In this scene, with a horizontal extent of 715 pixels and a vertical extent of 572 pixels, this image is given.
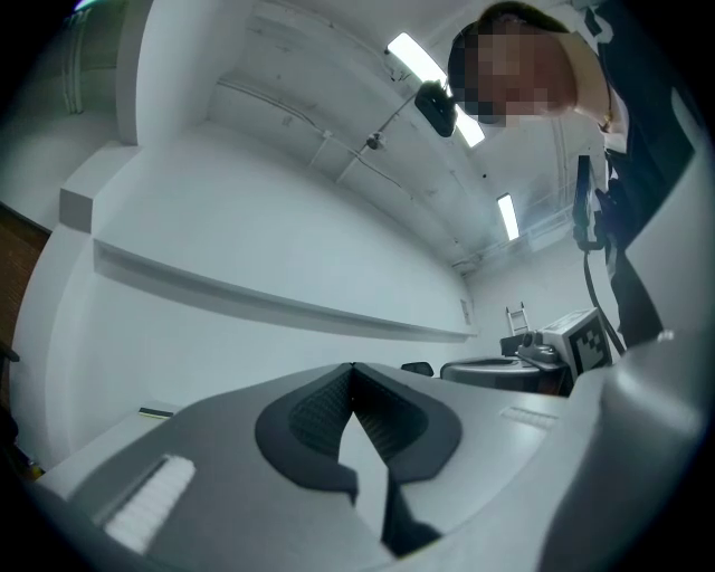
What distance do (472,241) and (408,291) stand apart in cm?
204.5

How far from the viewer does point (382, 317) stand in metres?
1.547

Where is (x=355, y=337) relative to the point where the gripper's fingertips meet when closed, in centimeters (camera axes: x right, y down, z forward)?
(1.0, 41.3, 131.0)

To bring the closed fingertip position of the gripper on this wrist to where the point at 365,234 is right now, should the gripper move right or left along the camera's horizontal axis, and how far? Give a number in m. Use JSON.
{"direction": "right", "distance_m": 0.131}

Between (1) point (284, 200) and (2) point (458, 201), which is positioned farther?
(2) point (458, 201)

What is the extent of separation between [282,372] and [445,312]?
2.355m

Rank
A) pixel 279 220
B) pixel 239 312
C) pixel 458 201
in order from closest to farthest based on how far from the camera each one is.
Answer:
1. pixel 239 312
2. pixel 279 220
3. pixel 458 201

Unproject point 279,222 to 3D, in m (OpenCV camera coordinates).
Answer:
(-0.591, -0.492, 1.246)

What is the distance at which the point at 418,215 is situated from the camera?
240.4 centimetres

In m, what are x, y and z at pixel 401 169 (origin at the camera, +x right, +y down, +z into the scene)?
(0.597, -1.437, 1.826)

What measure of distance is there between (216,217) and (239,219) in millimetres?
168

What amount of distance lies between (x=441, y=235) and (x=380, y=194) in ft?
4.546

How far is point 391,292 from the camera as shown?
69.49 inches

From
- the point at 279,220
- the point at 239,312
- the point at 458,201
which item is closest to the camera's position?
the point at 239,312

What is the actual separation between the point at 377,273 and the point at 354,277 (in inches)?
12.60

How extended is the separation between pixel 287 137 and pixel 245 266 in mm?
1598

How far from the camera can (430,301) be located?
2.229 metres

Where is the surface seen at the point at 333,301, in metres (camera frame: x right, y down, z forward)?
(-0.157, 0.131, 1.291)

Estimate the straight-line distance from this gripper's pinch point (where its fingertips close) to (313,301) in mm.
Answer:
1118

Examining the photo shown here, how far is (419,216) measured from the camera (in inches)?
95.42

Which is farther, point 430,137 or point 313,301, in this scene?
point 430,137

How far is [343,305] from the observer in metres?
1.330

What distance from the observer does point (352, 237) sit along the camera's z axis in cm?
171.6

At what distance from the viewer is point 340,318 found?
55.27 inches

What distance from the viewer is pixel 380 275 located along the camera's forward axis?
5.759 ft

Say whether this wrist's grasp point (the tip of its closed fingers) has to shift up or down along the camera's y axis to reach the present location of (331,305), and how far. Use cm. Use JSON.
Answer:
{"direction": "down", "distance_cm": 10.9}

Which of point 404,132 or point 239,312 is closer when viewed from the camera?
point 239,312
